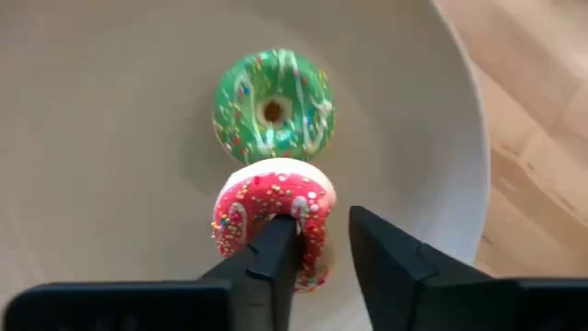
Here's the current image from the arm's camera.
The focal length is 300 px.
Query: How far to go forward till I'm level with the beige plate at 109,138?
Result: Looks like 2.2 centimetres.
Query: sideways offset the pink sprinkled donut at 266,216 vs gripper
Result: I'd say 2.1 centimetres left.
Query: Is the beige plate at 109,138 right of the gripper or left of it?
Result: Left!
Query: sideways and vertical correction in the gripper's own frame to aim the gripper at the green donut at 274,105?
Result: Move the gripper 2.0 centimetres left and 3.7 centimetres up.
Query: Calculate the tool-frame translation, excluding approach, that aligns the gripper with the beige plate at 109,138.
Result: Move 8.8 centimetres left and 2.4 centimetres up.
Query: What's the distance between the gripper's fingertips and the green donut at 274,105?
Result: roughly 4.7 centimetres
